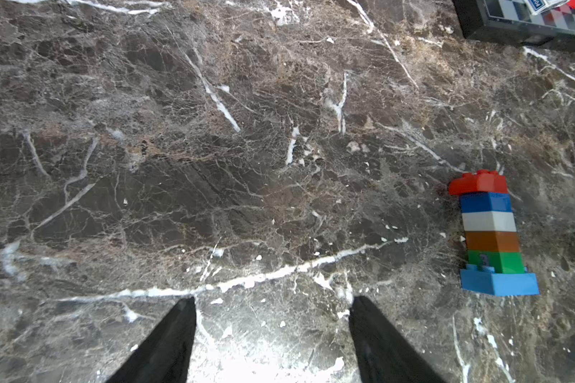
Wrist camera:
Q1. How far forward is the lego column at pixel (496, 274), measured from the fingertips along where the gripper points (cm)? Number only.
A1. 10.4

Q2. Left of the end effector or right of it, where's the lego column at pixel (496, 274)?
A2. right

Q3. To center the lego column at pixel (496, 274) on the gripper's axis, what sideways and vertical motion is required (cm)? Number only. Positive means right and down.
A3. [22.2, 10.3]

